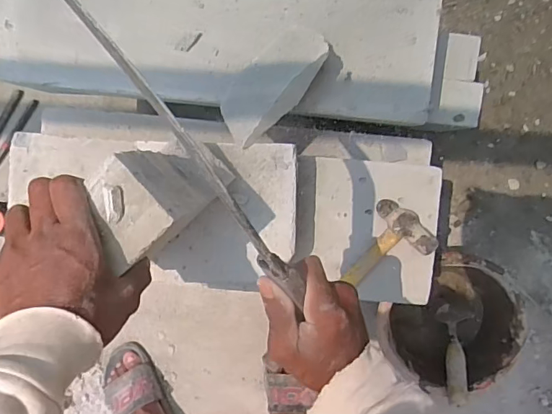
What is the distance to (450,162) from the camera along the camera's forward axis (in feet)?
3.346

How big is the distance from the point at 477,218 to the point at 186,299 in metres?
0.648

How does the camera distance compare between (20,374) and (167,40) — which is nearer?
(20,374)

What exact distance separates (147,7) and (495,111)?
735 mm

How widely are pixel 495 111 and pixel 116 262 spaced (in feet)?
2.918

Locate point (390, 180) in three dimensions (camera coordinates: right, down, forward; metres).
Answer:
(0.161, -0.037, 0.670)

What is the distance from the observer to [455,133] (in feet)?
3.336

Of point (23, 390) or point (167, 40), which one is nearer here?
point (23, 390)

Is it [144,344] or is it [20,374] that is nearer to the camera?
[20,374]

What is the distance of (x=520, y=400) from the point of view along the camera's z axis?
3.510 ft

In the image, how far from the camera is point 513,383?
1069mm

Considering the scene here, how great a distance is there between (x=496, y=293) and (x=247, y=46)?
64.3 cm

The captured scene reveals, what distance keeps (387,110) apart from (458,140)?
0.440 meters

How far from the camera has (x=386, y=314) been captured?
0.885 m

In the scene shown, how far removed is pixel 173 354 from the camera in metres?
1.059

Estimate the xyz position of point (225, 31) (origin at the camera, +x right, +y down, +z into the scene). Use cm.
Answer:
(-6.8, -23.6, 64.6)

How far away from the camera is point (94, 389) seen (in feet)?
3.474

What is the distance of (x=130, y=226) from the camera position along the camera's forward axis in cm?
38.8

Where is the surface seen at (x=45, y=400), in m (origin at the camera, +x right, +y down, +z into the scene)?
(-0.140, 0.118, 0.291)

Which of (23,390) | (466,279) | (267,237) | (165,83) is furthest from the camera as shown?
(466,279)

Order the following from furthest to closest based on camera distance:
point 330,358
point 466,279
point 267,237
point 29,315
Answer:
point 466,279 → point 267,237 → point 330,358 → point 29,315

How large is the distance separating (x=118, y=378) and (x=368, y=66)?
814mm

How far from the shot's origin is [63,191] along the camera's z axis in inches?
14.77
